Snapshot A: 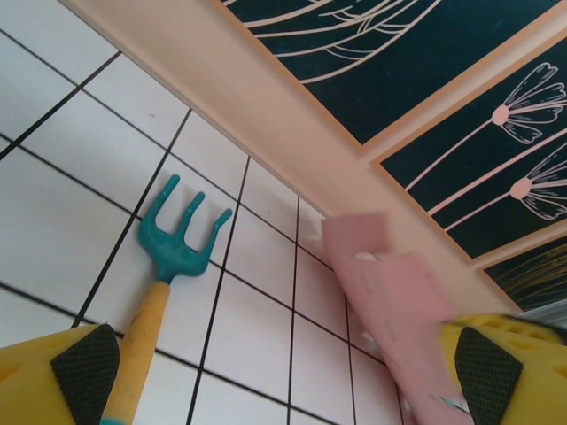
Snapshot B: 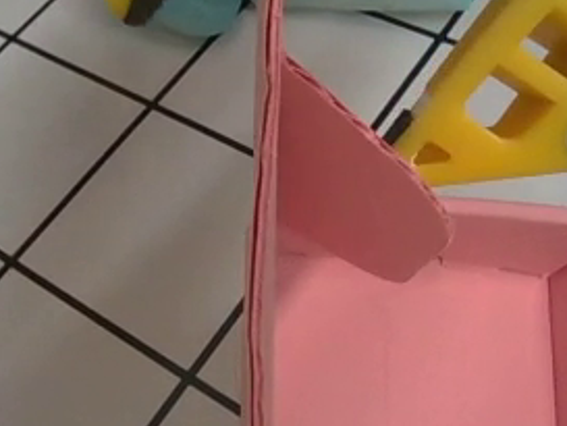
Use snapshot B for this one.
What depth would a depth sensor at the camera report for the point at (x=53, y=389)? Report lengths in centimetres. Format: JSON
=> {"result_cm": 31.8}
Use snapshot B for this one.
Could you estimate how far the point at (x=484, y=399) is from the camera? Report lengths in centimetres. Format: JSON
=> {"result_cm": 24.8}
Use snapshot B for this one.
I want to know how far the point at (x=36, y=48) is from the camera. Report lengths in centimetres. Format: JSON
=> {"result_cm": 42.4}
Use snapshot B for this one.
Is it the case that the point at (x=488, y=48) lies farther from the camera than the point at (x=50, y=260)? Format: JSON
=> {"result": false}
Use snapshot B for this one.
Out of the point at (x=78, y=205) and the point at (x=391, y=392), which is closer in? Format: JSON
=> {"result": "point at (x=391, y=392)"}
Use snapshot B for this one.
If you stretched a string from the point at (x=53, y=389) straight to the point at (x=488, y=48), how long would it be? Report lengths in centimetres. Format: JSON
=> {"result_cm": 24.8}
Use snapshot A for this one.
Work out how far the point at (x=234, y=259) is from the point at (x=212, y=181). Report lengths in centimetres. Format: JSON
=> {"result_cm": 9.9}
